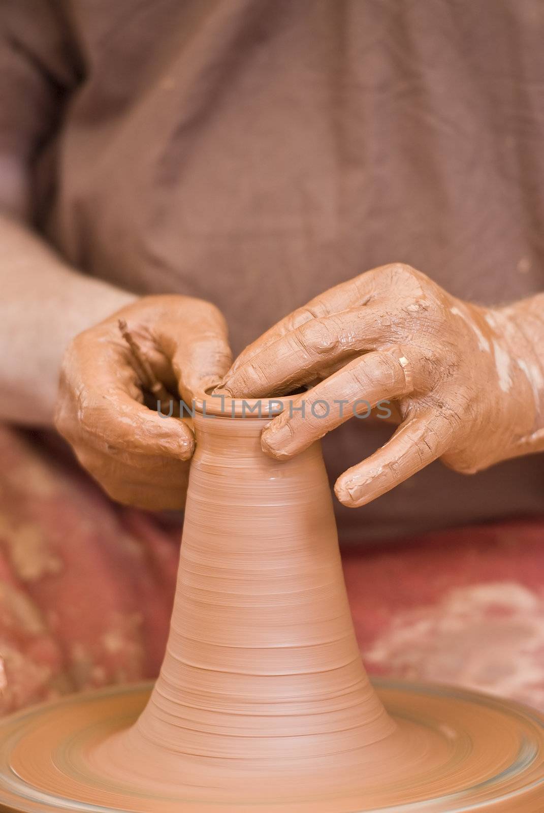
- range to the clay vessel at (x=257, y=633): 65 centimetres
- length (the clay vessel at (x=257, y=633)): 18 centimetres
